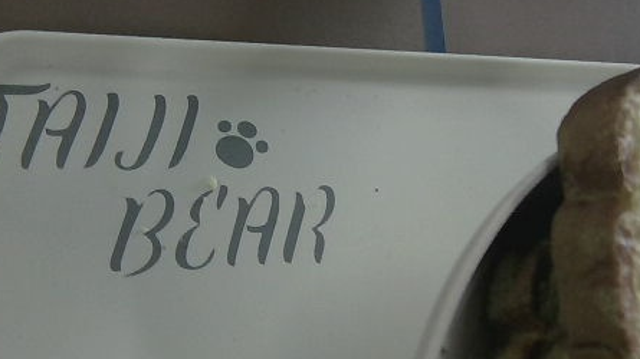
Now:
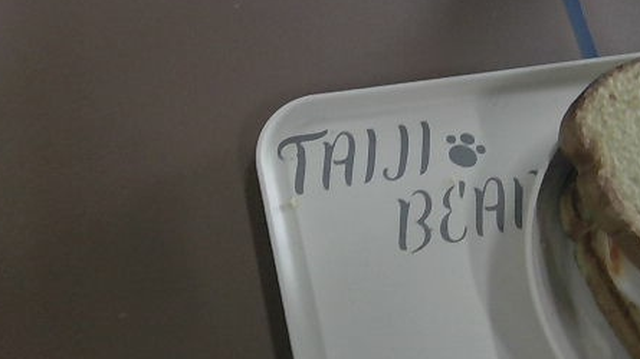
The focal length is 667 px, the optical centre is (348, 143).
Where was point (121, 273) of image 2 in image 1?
out of view
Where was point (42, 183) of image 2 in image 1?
out of view
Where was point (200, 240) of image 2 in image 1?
out of view
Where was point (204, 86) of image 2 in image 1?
out of view
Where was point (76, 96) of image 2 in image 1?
out of view
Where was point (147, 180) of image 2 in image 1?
out of view
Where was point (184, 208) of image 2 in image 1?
out of view
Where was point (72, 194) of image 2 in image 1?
out of view
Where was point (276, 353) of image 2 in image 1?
out of view
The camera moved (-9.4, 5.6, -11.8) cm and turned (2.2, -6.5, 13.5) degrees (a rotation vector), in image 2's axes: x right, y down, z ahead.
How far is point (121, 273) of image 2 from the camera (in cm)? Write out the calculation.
In image 1: out of view, so can't triangulate
Depth by eye ≈ 31.3 cm
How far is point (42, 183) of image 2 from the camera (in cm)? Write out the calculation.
In image 1: out of view, so can't triangulate
Depth by eye ≈ 32.4 cm
